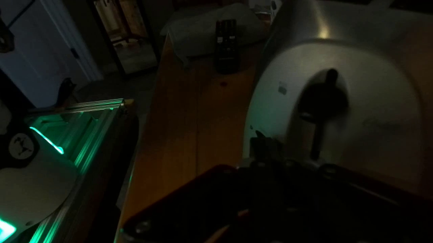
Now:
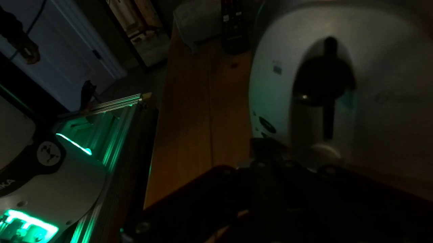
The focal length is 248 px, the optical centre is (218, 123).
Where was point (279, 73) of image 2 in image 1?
[284, 93]
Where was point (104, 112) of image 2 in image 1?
[81, 112]
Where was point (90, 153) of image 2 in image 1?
[62, 152]
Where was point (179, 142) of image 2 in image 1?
[165, 149]
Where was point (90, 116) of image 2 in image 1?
[66, 115]
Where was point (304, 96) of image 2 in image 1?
[307, 114]
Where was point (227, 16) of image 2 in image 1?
[221, 38]
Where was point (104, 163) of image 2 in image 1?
[76, 164]
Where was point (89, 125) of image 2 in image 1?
[63, 124]
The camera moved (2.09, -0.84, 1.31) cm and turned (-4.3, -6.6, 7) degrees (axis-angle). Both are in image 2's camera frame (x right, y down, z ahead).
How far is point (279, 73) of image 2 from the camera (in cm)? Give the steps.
Same point in image 1: (284, 93)
Lens distortion: small
Corrected for the turn = (284, 93) rotated by (4.3, 6.6, -7) degrees = (311, 62)
Disparity in x = 311 - 279 = 32 px
Pixels from centre = 311 - 218 = 93 px
Depth = (focal length × move right - pixels from centre × move ahead) / disparity = (248 × 2.09 - 93 × 1.31) / 32 = (518.32 - 121.83) / 32 = 396.49 / 32 = 12.4 cm
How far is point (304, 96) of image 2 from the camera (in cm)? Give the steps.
Same point in image 1: (307, 114)
Lens distortion: small
Corrected for the turn = (307, 114) rotated by (4.3, 6.6, -7) degrees = (338, 81)
Disparity in x = 338 - 304 = 34 px
Pixels from centre = 338 - 218 = 120 px
Depth = (focal length × move right - pixels from centre × move ahead) / disparity = (248 × 2.09 - 120 × 1.31) / 34 = (518.32 - 157.2) / 34 = 361.12 / 34 = 10.6 cm
